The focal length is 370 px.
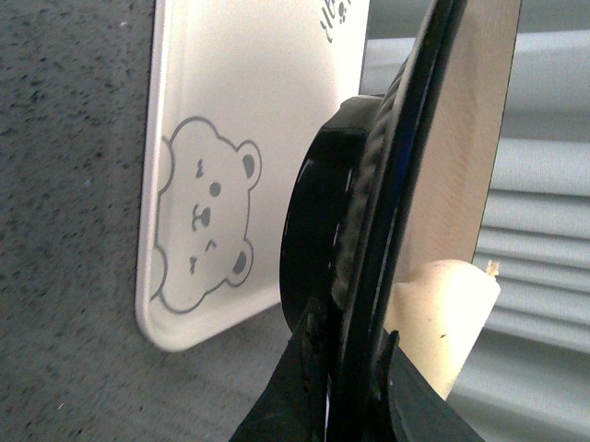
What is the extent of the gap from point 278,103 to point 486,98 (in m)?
0.143

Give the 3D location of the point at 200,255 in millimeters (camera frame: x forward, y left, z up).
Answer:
(217, 56, -18)

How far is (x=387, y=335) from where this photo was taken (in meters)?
0.080

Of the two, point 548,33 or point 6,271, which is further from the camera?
point 548,33

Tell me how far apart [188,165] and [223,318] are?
0.338 ft

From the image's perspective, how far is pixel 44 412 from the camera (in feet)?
0.484

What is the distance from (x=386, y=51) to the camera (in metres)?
0.413

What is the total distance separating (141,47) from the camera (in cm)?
16.4

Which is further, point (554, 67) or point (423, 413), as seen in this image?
point (554, 67)

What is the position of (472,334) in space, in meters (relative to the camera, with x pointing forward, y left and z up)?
(0.134, -0.065, -0.040)

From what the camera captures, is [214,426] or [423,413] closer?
[423,413]

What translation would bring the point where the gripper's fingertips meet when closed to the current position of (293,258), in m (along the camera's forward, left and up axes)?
(0.018, 0.008, 0.012)

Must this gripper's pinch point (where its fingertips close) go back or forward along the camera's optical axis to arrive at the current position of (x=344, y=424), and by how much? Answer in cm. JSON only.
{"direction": "back", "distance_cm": 3.1}

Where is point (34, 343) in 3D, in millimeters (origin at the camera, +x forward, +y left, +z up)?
(140, 100, -46)

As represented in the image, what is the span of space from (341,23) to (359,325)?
0.376 metres

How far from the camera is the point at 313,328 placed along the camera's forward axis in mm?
83

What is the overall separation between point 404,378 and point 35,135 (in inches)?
5.62

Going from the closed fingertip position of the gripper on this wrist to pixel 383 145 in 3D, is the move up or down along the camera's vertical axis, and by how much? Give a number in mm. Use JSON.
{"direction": "up", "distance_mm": 37}

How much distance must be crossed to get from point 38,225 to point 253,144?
146mm

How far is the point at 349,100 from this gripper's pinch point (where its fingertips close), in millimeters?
76

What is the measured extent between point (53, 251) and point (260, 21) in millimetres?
190

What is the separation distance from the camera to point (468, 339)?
0.133 meters

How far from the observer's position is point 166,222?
0.613 feet

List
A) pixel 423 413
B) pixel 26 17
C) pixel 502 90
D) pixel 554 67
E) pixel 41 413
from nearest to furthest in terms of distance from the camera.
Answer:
pixel 423 413 → pixel 26 17 → pixel 41 413 → pixel 502 90 → pixel 554 67

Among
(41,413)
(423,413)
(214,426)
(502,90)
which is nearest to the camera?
(423,413)

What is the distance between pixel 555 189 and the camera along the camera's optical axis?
34.9 cm

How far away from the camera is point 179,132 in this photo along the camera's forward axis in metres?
0.187
